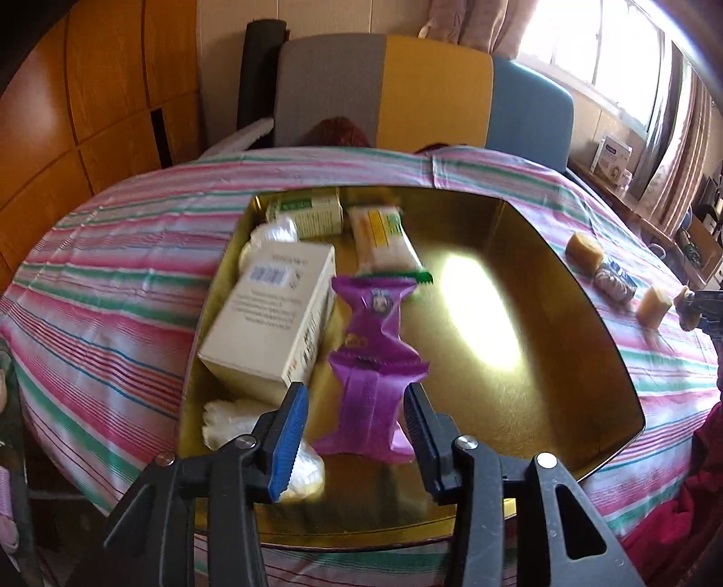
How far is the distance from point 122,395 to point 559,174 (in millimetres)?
739

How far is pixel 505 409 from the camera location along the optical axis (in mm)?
171

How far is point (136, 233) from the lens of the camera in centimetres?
29.9

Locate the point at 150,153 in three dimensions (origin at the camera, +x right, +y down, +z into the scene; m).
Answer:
(-0.804, -0.635, 0.725)

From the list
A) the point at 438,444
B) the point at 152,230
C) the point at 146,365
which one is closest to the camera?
the point at 438,444

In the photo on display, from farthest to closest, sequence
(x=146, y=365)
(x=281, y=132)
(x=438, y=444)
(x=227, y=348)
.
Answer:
1. (x=281, y=132)
2. (x=146, y=365)
3. (x=227, y=348)
4. (x=438, y=444)

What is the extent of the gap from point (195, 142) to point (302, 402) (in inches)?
55.76

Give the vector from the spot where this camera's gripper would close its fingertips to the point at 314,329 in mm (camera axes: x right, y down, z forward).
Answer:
(-25, -26, 38)

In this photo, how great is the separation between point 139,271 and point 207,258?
95mm

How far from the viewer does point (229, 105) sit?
0.927 meters

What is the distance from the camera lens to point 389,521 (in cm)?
12.5

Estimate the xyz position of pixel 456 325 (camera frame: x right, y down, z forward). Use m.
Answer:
(0.082, 0.008, 0.216)

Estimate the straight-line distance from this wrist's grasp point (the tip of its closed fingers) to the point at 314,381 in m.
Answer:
0.057

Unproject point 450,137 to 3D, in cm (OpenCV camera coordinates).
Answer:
(32.2, -60.7, 76.9)

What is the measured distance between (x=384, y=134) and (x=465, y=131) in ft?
0.926

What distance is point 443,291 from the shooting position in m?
0.238

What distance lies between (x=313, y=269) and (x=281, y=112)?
3.144 feet

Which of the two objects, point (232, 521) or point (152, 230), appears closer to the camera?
point (232, 521)

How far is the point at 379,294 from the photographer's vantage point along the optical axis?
174 millimetres

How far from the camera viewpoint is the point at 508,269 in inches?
10.38

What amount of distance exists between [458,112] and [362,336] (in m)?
0.945

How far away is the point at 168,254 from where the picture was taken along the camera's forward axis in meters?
0.266

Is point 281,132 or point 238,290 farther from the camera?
point 281,132

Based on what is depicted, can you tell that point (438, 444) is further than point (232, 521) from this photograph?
Yes

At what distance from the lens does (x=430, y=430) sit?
0.083 metres

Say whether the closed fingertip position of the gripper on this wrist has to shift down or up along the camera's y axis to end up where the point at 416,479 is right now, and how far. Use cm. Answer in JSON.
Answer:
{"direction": "down", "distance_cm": 6.2}

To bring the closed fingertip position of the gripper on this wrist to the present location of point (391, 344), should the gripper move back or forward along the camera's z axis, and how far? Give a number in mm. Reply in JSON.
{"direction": "forward", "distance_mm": 37}
